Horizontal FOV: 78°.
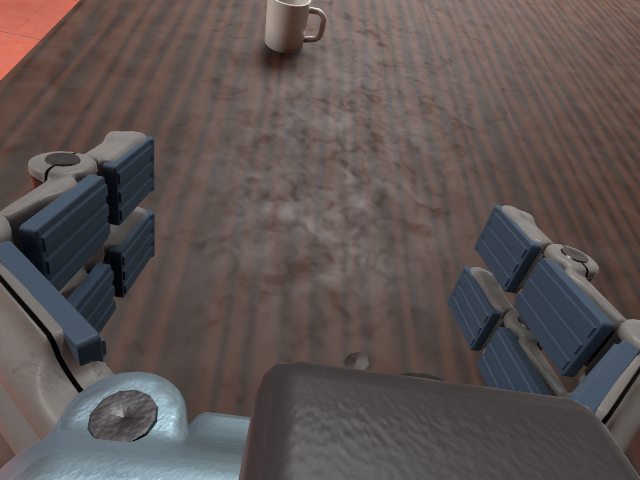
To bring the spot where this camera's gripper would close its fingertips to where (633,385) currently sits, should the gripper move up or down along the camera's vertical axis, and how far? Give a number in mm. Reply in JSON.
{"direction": "down", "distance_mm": 32}

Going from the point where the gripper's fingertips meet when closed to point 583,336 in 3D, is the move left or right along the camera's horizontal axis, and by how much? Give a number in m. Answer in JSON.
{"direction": "right", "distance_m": 0.065}

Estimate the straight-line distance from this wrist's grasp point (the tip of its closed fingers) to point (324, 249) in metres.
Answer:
0.380

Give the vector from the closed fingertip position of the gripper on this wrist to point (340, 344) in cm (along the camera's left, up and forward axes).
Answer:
(-2.4, -12.4, 30.5)

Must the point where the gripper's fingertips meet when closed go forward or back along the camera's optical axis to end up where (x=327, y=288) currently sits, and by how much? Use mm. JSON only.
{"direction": "forward", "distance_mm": 345}

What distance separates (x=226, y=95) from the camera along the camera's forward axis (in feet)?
2.234

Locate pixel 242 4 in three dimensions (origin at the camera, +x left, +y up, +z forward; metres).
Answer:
(0.172, 0.524, 0.881)

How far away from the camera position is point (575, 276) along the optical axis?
109 mm

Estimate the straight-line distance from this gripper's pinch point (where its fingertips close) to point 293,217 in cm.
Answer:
40.4

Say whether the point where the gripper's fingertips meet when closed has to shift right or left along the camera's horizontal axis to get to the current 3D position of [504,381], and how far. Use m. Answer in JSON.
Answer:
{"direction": "right", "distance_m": 0.057}

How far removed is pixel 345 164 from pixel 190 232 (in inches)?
10.61

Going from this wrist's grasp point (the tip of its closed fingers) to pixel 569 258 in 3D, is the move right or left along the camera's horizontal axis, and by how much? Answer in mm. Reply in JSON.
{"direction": "right", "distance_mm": 74}

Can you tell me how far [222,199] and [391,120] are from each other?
1.201 ft

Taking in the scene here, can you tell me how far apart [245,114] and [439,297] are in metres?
0.424

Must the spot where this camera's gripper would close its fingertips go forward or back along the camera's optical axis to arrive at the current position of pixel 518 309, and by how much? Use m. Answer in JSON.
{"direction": "back", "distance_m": 0.027}

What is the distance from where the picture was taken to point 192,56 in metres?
0.728

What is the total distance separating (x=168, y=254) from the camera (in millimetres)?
479

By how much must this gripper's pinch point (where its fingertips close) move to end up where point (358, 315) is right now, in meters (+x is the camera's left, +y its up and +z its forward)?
(-0.047, -0.096, 0.332)

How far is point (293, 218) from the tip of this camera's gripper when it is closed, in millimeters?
403

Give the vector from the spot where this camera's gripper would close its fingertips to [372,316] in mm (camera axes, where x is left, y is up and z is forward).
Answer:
(-64, -98, 335)
